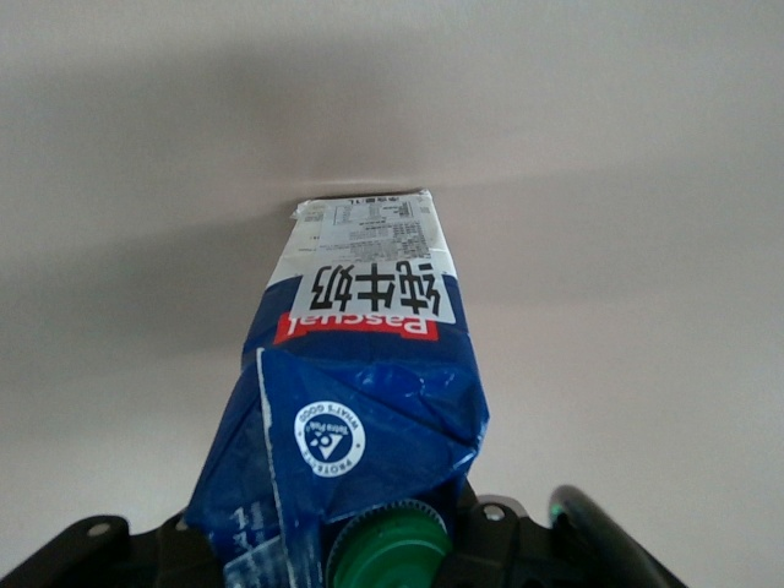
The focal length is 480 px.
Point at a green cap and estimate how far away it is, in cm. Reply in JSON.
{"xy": [393, 545], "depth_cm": 9.6}
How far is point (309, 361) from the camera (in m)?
0.104
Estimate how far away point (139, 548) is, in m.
0.102
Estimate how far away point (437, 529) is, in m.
0.099
